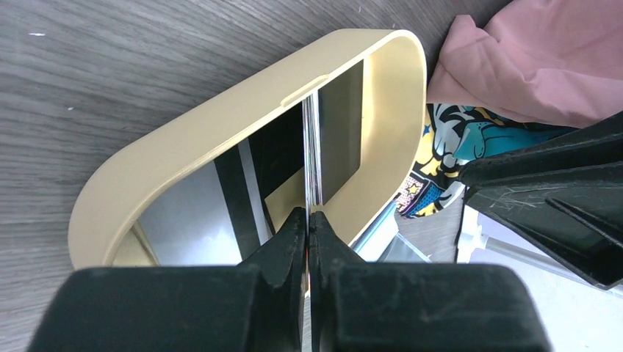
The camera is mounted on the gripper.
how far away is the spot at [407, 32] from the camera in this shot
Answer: 15.2 centimeters
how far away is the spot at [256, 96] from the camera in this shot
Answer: 11.9 centimeters
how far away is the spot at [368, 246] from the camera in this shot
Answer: 27.9 centimeters
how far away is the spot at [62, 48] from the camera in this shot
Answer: 9.5 centimeters
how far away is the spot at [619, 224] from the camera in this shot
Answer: 15.0 centimeters
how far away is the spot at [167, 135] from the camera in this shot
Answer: 11.0 centimeters
